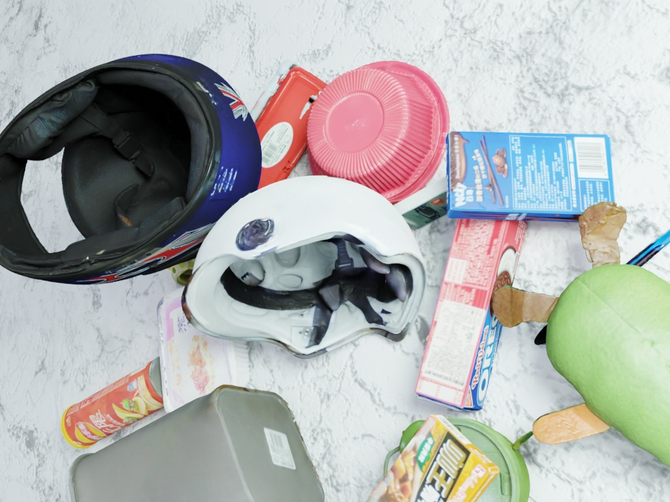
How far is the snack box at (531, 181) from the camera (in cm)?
62.4
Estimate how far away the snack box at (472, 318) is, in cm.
65.9
